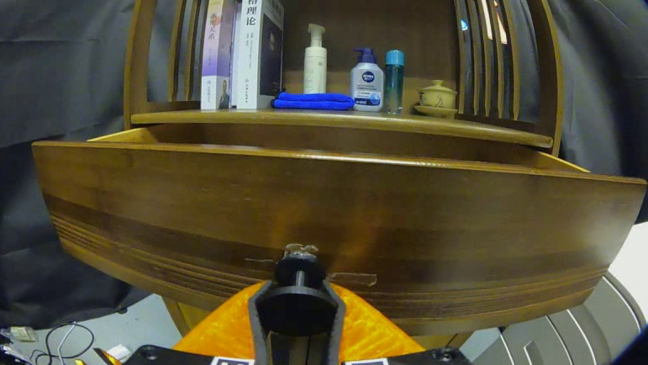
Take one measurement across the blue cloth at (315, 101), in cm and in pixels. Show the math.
True span ≈ 13.3 cm
Edges: (273, 100), (353, 102)
Span in pixels = √((353 - 273)² + (102 - 100)²) = 80 px
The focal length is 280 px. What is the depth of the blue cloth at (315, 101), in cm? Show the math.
Distance from the camera = focal length · true span / span in pixels = 280 · 13.3 / 80 = 46.5 cm
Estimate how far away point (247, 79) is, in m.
0.397
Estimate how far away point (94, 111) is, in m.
0.653
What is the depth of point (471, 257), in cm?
13.9
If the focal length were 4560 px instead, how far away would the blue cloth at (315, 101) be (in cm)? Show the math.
Distance from the camera = focal length · true span / span in pixels = 4560 · 13.3 / 80 = 758.1 cm
